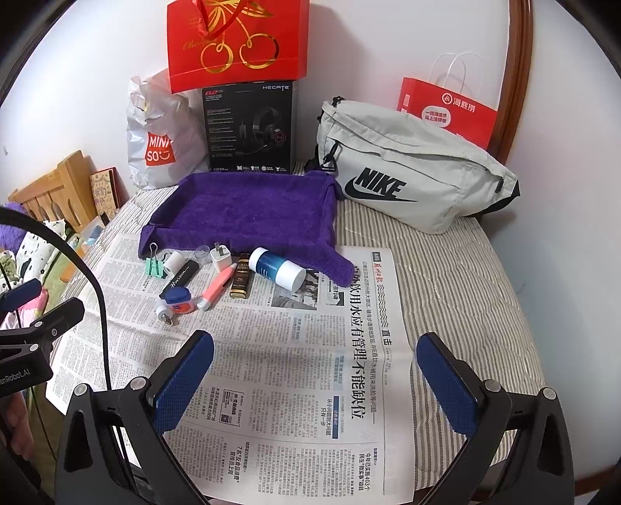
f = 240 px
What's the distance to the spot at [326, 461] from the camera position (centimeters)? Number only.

18.0

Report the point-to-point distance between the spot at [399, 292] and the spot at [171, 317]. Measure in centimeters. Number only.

32.2

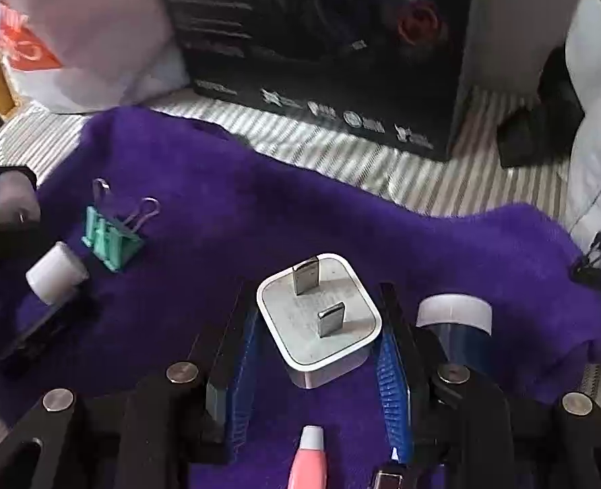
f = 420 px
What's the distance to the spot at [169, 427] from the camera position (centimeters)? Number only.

6.7

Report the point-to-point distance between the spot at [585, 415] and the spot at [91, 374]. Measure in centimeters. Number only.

23.2

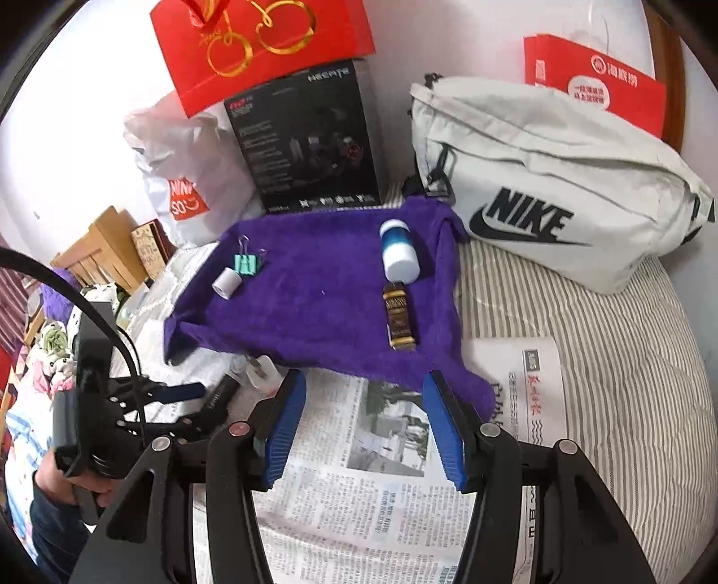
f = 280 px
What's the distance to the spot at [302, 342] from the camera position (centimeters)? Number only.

22.8

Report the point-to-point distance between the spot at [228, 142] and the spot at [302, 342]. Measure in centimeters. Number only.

38.0

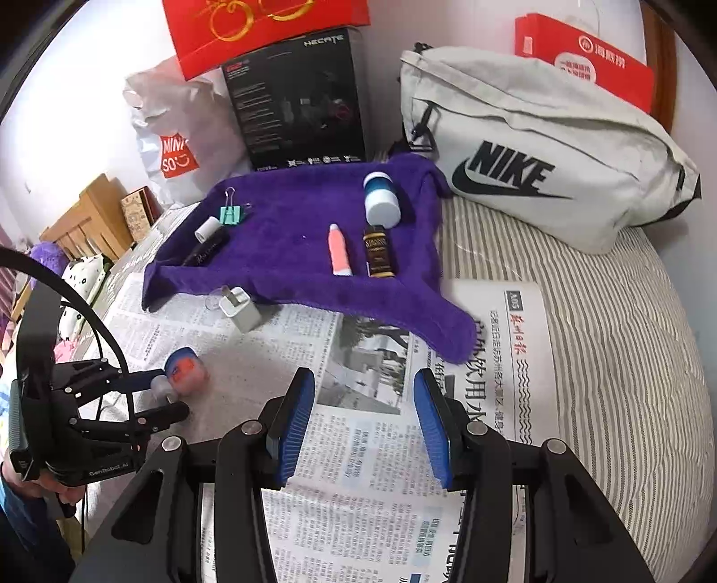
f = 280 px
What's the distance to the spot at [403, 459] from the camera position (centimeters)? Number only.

15.3

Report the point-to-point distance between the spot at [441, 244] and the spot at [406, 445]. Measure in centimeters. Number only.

19.6

